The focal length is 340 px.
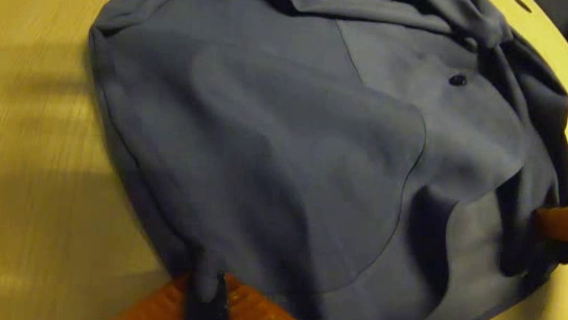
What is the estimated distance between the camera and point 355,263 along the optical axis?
16.0cm

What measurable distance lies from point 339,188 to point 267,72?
8.4 centimetres

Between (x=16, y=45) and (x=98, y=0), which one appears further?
(x=98, y=0)

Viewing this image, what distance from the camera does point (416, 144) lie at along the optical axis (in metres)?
0.194

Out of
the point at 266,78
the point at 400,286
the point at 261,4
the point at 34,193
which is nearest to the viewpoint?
the point at 34,193

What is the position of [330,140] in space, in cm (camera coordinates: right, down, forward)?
(2.6, -1.2, 18.7)

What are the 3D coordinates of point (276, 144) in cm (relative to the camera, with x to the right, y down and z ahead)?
(-0.4, -0.9, 17.4)

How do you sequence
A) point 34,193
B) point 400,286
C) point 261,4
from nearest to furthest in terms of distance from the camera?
point 34,193 → point 400,286 → point 261,4

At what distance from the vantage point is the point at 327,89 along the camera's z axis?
0.629ft

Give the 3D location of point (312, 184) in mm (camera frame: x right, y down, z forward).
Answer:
(15, 14, 172)

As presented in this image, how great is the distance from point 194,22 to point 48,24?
11.5 cm

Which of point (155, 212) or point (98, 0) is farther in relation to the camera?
point (98, 0)

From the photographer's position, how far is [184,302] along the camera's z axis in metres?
0.113

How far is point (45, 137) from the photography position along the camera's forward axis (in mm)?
151

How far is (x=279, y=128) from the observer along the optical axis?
180 millimetres

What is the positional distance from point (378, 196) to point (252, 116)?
3.39 inches

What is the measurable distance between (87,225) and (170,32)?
14.3 centimetres

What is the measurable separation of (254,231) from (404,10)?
256 mm

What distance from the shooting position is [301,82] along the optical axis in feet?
0.623

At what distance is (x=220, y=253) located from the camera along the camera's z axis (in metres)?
0.148

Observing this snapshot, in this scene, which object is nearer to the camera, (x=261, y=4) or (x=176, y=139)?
(x=176, y=139)

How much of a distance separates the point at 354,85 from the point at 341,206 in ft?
0.279

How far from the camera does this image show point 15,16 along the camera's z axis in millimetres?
180
